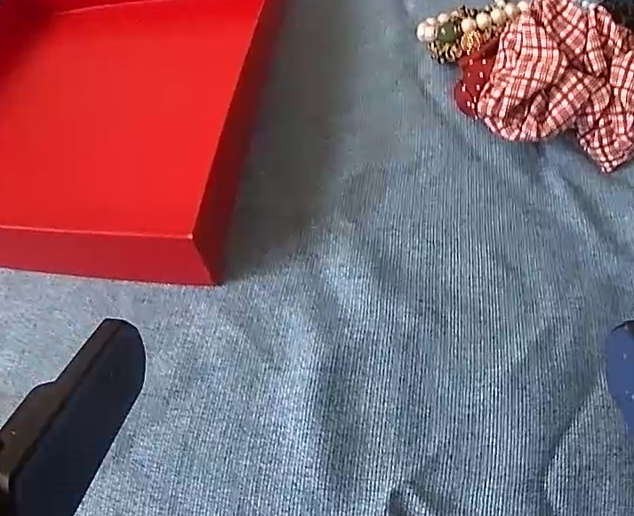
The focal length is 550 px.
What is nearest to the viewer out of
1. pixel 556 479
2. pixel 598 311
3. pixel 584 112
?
pixel 556 479

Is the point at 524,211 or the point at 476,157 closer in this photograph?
the point at 524,211

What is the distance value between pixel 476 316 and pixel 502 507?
7.4 centimetres

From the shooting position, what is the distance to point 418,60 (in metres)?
0.293

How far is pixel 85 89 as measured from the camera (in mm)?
312

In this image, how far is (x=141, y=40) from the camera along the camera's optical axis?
1.095ft

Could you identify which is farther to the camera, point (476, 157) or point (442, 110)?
point (442, 110)

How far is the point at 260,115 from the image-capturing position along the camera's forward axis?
0.928 feet

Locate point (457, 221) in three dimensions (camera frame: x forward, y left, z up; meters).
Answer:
(0.228, -0.060, 0.015)

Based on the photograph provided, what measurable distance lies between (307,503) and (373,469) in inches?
0.98

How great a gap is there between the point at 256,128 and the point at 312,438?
162 mm

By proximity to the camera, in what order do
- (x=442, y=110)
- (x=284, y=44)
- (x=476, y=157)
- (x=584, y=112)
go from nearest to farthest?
(x=584, y=112)
(x=476, y=157)
(x=442, y=110)
(x=284, y=44)

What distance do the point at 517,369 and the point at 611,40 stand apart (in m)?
0.151

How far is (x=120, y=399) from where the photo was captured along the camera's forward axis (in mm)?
104

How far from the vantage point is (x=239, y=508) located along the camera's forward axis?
0.172 metres

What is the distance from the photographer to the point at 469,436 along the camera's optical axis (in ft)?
0.575

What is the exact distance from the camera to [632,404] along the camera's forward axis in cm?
9.5

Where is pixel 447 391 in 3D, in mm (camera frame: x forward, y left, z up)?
(186, -45, -48)

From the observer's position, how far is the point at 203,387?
0.655 feet

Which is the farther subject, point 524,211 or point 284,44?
point 284,44

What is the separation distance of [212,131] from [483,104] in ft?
0.452

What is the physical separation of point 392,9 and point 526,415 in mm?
264

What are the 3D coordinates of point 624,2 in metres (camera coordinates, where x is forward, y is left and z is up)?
(0.232, -0.162, 0.131)
